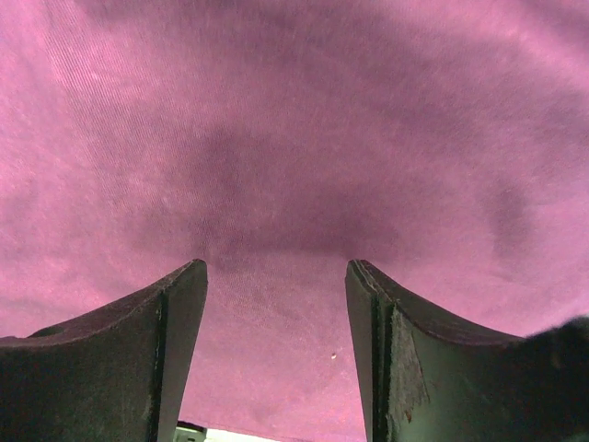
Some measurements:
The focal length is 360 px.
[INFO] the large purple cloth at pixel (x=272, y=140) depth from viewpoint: 5 inches
